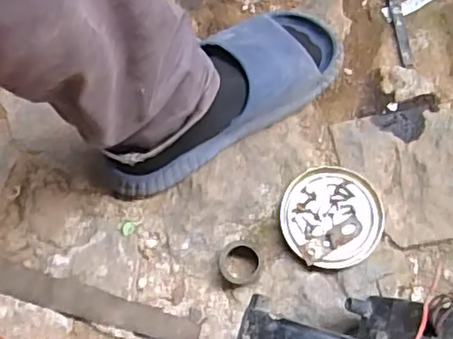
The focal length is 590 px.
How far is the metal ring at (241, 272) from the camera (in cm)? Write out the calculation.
Endpoints: (240, 240), (240, 287)
Real size: about 4.6 cm
Apparent size = 287 - 240 = 47 px
Distance from the camera = focal length * real size / apparent size = 590 * 4.6 / 47 = 57.7 cm
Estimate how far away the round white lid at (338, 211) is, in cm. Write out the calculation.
Endpoints: (278, 216), (384, 216)
Real size: about 11.1 cm
Apparent size = 384 - 278 = 106 px
Distance from the camera = focal length * real size / apparent size = 590 * 11.1 / 106 = 61.8 cm
